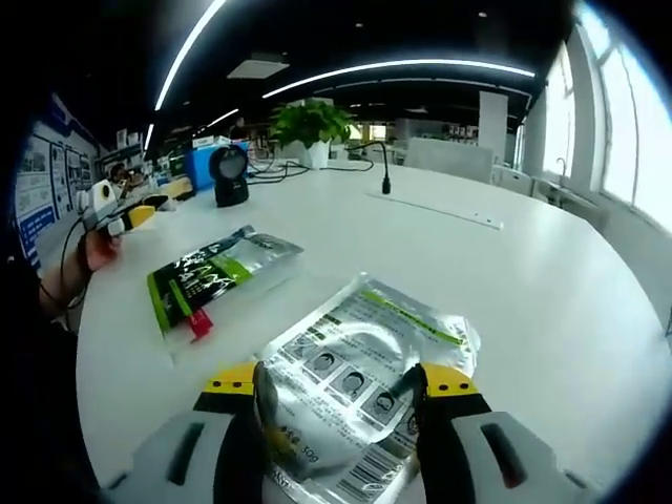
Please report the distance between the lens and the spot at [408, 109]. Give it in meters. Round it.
About 4.54 meters from the camera.
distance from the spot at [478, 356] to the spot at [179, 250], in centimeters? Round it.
~38 centimeters
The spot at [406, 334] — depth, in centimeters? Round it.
About 15 centimeters from the camera.
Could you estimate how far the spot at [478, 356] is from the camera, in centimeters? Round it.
Roughly 13 centimeters.
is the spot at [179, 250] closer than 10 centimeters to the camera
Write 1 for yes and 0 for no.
0
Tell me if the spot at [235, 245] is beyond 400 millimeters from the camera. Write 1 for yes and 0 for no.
0
